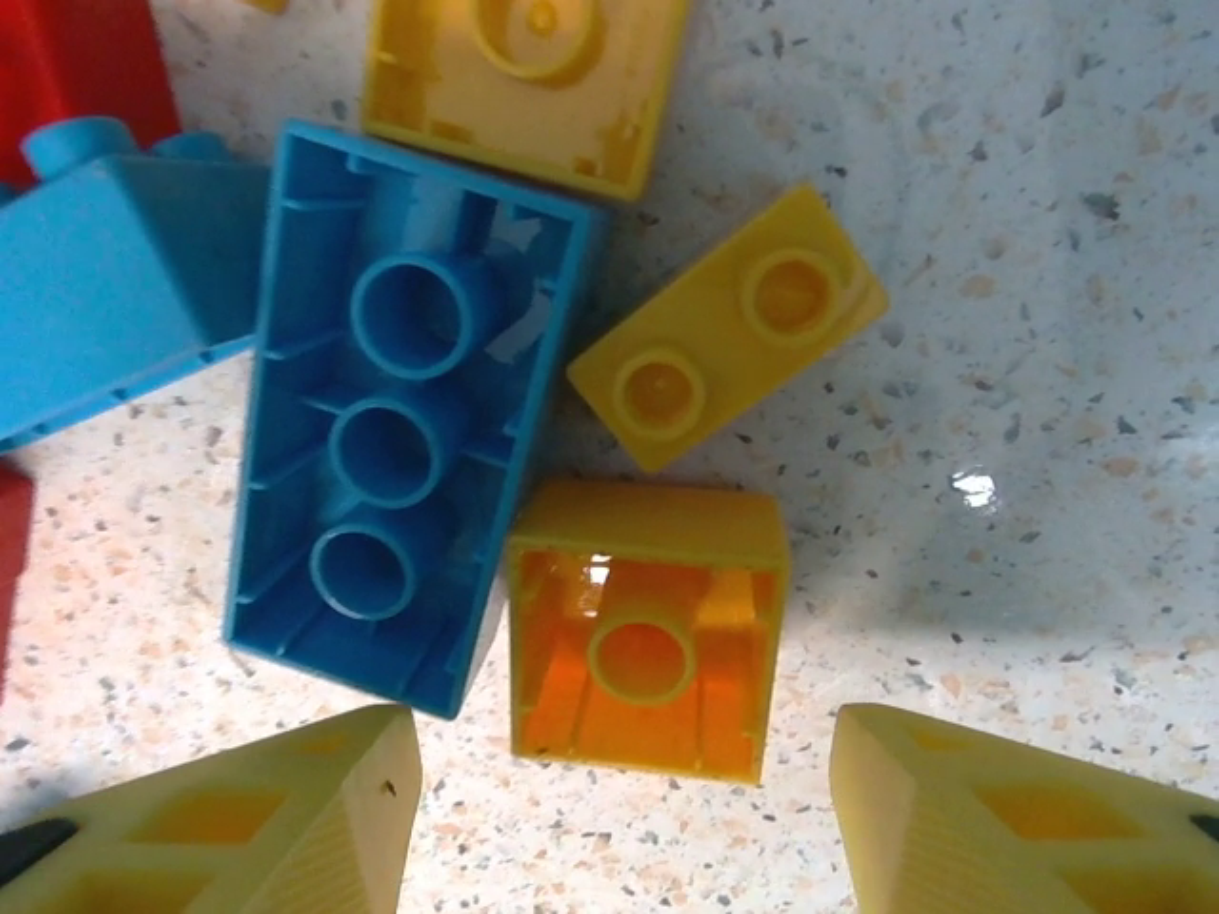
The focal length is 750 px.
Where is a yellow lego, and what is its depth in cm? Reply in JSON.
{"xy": [785, 290], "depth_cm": 7.4}
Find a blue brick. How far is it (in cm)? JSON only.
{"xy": [370, 322], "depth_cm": 8.0}
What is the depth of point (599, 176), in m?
0.08
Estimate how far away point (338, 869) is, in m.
0.07
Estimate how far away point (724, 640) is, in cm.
9.9
